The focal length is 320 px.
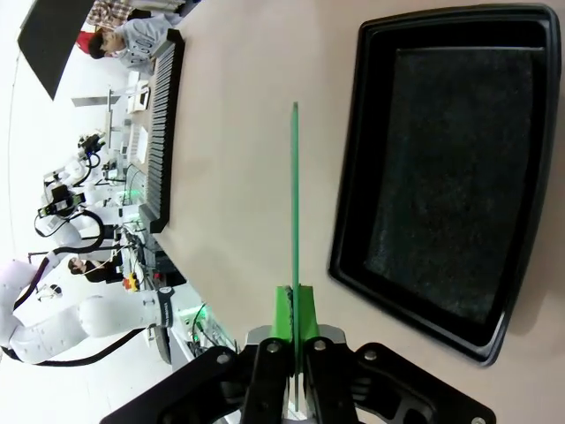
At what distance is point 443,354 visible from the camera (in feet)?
0.596

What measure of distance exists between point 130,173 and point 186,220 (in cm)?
200.5

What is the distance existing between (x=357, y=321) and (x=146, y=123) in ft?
6.039

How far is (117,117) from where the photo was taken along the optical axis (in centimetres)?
303.2

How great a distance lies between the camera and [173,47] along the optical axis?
0.623 metres

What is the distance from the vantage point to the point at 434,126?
6.89 inches

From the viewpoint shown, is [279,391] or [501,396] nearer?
[279,391]

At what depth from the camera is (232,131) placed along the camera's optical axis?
425 millimetres

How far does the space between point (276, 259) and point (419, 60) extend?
0.245 meters

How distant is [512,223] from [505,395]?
108 mm

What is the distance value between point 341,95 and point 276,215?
0.146 metres

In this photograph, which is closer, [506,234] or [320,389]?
[320,389]

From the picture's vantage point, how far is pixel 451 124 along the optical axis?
0.542 ft

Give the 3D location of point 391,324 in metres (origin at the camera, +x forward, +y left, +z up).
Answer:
(0.220, -0.080, -0.079)

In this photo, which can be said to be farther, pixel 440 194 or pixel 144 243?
pixel 144 243

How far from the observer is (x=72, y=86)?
3.958 meters

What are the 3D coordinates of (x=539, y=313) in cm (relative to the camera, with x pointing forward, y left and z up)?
(12.9, -14.1, -5.2)

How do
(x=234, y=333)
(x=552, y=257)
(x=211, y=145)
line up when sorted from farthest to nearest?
(x=211, y=145), (x=234, y=333), (x=552, y=257)

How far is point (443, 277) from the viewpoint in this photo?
0.172 metres

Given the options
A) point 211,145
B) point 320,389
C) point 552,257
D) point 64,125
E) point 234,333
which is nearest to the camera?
point 320,389

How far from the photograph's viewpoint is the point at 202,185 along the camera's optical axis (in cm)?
53.0

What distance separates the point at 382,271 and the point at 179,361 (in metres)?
1.128

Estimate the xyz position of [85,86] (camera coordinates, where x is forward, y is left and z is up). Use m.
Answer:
(4.097, 3.224, 2.154)
